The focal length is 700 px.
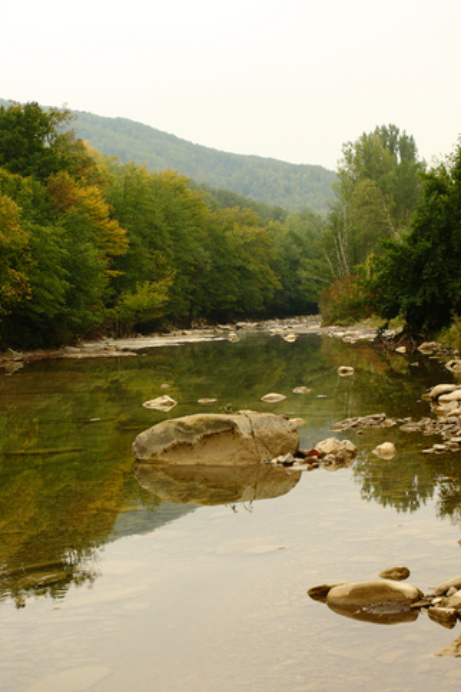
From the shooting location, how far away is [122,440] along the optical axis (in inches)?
483

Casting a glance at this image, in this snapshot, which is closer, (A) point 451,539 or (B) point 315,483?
(A) point 451,539

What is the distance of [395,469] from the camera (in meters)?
9.19

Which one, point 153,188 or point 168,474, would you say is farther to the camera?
point 153,188

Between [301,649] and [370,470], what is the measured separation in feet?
16.6

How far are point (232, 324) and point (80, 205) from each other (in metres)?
34.6

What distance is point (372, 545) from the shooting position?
20.9 ft

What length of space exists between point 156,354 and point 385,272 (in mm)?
12238

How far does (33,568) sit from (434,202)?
86.9ft

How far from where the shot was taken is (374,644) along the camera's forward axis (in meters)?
4.46

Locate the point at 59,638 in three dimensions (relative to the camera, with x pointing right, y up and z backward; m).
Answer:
(-1.13, -1.93, -4.81)

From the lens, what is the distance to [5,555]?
6.62 meters

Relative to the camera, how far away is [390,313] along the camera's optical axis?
31210mm

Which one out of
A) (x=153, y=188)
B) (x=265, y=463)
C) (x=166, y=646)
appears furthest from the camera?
(x=153, y=188)

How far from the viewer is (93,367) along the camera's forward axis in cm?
2861

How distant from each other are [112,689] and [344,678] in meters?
1.31

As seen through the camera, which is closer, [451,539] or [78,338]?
[451,539]

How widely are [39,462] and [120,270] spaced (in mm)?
41904

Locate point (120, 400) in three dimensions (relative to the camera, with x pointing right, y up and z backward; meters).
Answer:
(-2.74, -1.35, -17.85)

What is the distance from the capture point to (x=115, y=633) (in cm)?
484

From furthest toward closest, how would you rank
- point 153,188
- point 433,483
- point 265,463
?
point 153,188
point 265,463
point 433,483

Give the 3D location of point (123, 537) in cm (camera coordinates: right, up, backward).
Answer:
(-103, -186, -700)

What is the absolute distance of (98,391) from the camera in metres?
20.0
